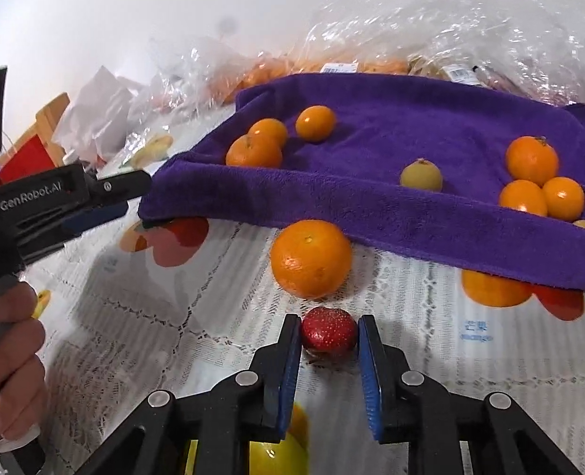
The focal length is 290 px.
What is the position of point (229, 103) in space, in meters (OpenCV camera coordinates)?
(-0.091, -0.184, 0.362)

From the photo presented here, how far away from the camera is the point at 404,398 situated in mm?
67

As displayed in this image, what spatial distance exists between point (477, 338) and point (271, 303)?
105 mm

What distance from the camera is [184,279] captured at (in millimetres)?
171

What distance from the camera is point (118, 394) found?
0.12 meters

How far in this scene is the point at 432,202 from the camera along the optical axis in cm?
12.4

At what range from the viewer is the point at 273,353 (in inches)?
3.60

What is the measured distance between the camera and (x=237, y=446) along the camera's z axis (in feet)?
0.17

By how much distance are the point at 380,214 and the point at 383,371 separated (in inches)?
3.35

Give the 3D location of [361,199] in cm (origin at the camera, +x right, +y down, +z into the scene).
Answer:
(3.4, -1.9, 14.2)

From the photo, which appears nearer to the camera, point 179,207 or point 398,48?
point 179,207

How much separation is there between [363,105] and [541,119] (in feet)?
0.64

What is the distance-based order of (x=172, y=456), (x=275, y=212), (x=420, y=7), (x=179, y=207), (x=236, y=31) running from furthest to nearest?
(x=236, y=31)
(x=420, y=7)
(x=179, y=207)
(x=275, y=212)
(x=172, y=456)

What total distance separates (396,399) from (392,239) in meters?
0.09

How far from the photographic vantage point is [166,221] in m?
0.21

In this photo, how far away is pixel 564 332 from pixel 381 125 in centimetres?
22.5

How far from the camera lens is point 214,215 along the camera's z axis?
0.671 feet

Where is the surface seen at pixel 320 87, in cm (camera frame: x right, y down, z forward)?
(2.8, -17.3, 30.0)

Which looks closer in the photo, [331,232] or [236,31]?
[331,232]

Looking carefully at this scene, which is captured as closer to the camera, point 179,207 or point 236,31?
point 179,207

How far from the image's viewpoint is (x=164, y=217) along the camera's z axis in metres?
0.22

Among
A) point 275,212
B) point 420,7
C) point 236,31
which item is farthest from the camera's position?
point 236,31

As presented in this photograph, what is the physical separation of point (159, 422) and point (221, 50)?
42.9 cm
